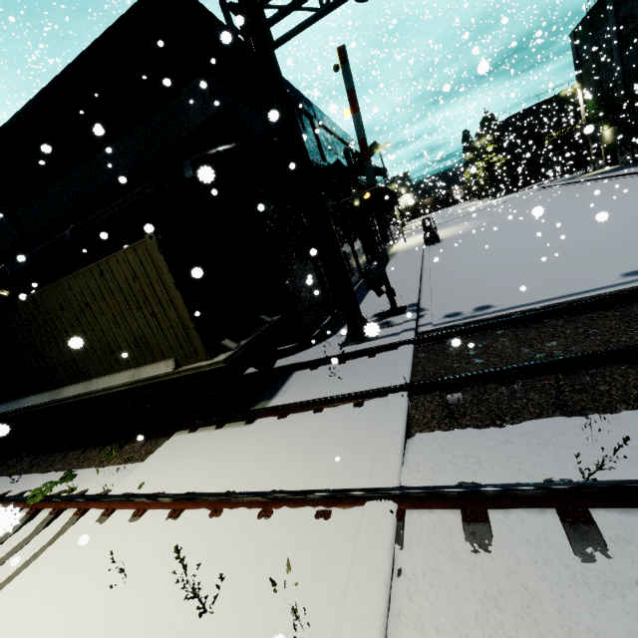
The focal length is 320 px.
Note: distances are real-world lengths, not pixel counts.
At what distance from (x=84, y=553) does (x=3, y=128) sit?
50.5 feet

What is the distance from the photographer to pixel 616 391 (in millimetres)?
4117

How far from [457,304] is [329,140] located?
17.7 meters

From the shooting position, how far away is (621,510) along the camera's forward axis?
106 inches

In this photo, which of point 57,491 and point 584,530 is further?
point 57,491

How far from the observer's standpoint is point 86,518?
5277 millimetres

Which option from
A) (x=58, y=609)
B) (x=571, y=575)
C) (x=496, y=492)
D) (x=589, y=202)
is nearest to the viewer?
(x=571, y=575)

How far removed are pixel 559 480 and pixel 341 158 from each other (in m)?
26.3

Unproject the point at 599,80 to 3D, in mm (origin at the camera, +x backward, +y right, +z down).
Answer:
(-32250, 28370, -24137)

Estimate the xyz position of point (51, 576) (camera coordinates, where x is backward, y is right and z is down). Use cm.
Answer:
(-425, -357, 344)

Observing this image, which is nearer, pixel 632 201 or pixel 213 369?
pixel 213 369

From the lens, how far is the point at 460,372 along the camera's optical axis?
572 cm

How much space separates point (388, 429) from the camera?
4.66 meters

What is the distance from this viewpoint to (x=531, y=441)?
3756mm

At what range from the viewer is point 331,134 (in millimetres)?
23094

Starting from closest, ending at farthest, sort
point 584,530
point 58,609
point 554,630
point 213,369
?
point 554,630 → point 584,530 → point 58,609 → point 213,369

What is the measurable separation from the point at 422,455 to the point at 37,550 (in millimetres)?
6123

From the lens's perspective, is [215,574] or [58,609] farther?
[58,609]

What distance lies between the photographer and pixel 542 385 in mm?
4633

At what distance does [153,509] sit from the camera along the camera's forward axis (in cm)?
486

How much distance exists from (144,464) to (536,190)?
174 ft

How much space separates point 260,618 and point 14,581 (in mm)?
4155

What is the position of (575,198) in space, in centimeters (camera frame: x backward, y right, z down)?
(-2291, 1843, -863)
